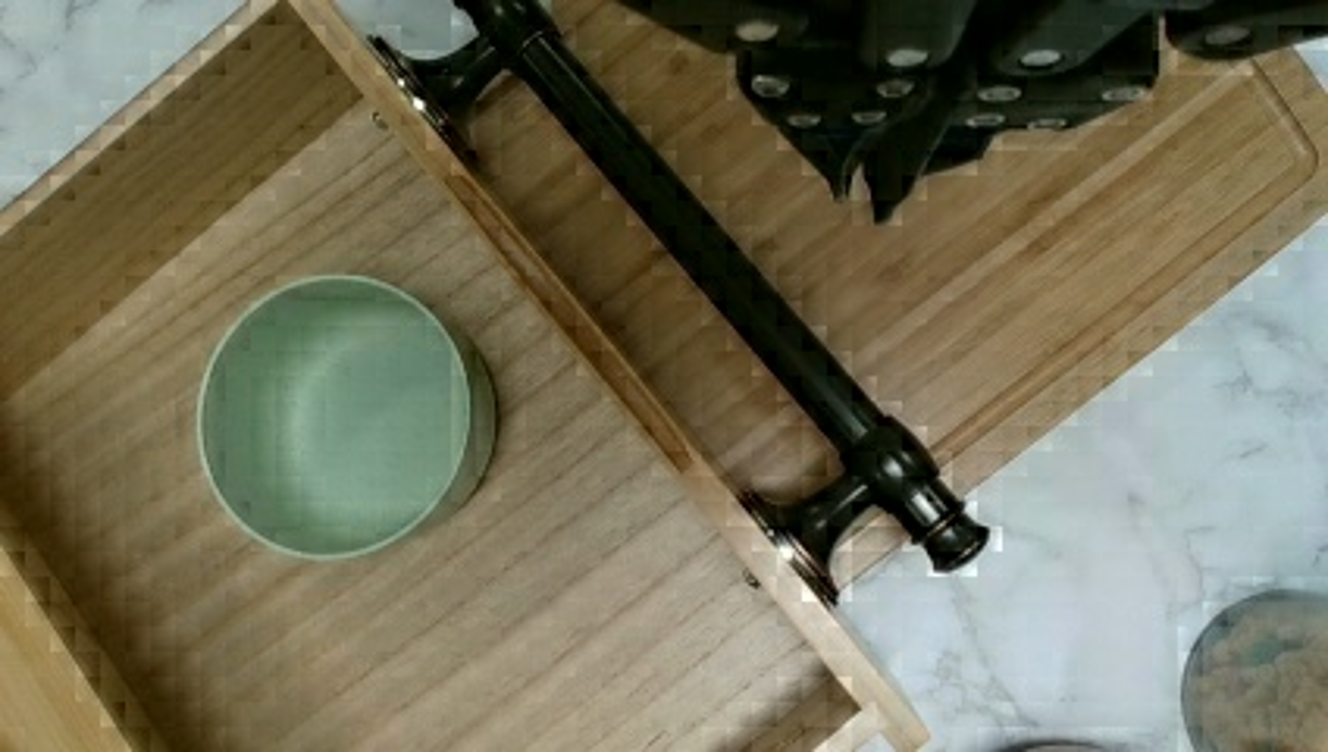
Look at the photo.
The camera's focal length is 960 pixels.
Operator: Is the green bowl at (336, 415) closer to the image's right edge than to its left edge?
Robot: no
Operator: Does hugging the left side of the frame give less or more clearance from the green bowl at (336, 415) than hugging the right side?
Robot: less
